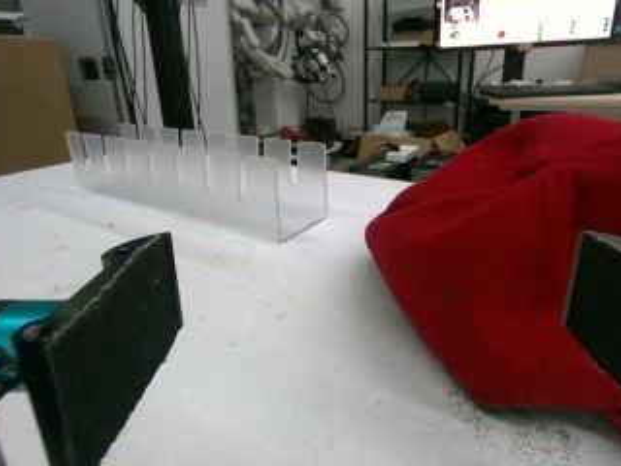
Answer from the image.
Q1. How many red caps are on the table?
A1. One

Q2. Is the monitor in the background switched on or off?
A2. The monitor is switched on.

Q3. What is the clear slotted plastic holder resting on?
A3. The white tabletop

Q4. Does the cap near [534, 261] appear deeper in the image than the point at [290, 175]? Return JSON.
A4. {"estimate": false}

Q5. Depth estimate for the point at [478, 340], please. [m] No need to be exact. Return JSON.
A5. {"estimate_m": 0.16}

